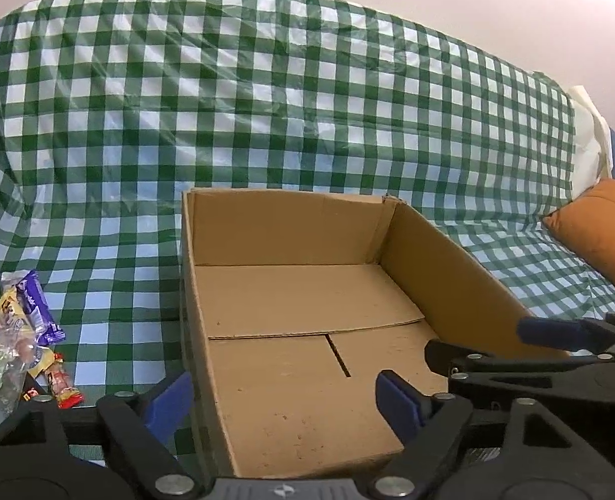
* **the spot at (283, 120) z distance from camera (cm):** 60
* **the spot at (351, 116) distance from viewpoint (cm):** 65
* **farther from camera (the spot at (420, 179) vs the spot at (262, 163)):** spot at (420, 179)
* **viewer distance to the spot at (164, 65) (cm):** 51
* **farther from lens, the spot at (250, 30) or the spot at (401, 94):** spot at (401, 94)
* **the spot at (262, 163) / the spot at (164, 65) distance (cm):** 24
